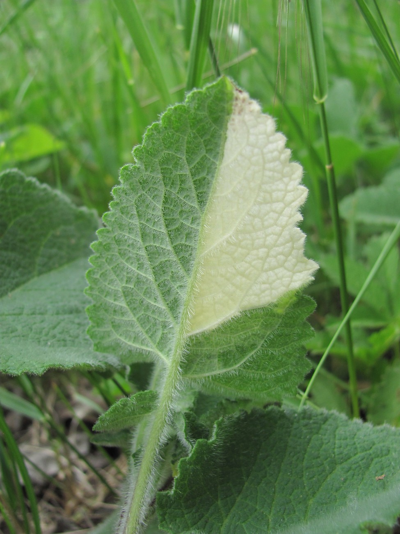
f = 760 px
Query: Depth estimate for the leaf underside, please.
Result: Depth: 19.0 cm.
Query: Depth estimate for the hairy leaf near column 127, row 411, please.
Result: Depth: 18.6 cm.
Query: Depth estimate for the point at column 142, row 228, please.
Result: Depth: 19.1 cm.
Query: Depth estimate for the point at column 255, row 327, please.
Result: Depth: 18.9 cm.
Query: Depth estimate for the point at column 311, row 37, please.
Result: Depth: 19.1 cm.
Query: Depth estimate for the point at column 233, row 231, please.
Result: Depth: 18.7 cm.
